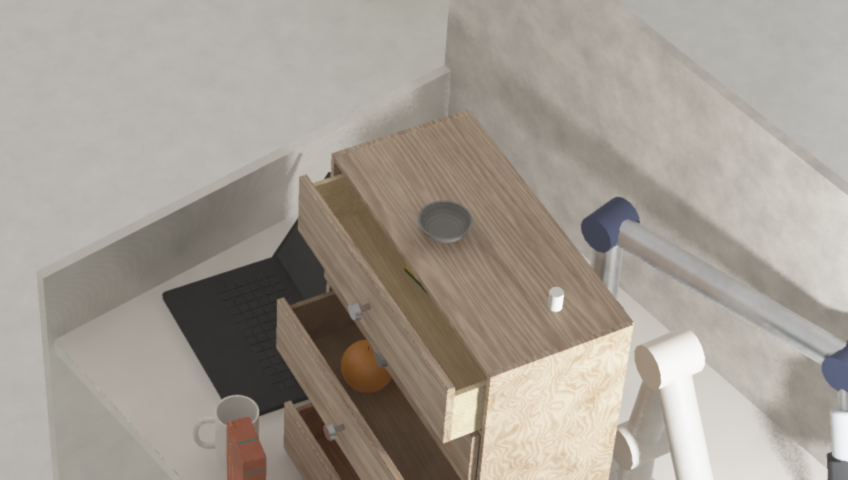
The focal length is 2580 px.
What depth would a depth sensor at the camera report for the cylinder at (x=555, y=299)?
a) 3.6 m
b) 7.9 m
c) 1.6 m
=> a) 3.6 m
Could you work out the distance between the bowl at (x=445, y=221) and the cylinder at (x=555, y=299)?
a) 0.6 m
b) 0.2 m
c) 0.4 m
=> b) 0.2 m
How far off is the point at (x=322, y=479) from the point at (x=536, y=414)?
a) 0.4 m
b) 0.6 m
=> b) 0.6 m
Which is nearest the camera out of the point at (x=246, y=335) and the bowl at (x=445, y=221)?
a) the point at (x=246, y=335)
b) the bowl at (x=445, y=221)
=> b) the bowl at (x=445, y=221)
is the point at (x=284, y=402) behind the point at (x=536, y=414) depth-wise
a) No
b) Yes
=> b) Yes
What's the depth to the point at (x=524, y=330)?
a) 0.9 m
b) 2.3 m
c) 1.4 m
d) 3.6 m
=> d) 3.6 m
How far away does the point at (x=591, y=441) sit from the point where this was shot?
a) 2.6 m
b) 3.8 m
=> b) 3.8 m
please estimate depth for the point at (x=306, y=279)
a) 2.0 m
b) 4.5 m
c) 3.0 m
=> b) 4.5 m
